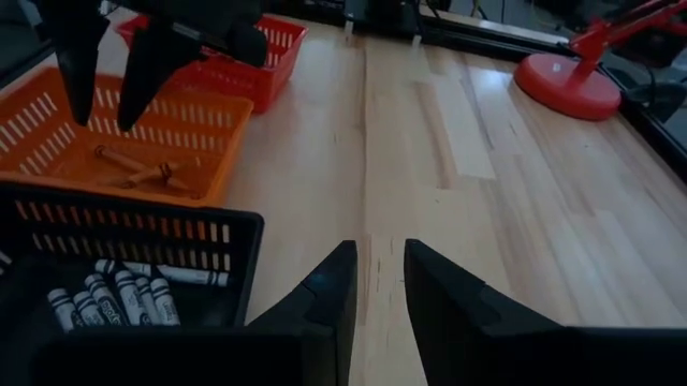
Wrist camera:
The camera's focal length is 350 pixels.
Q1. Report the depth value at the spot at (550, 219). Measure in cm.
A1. Around 32.5 cm.

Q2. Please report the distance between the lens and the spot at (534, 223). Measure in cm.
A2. The spot at (534, 223) sits about 31.7 cm away.

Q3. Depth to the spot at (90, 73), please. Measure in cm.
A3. About 21.0 cm.

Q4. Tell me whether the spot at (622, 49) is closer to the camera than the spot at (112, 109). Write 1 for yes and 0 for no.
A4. 0

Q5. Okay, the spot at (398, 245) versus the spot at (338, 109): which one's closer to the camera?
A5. The spot at (398, 245) is closest.

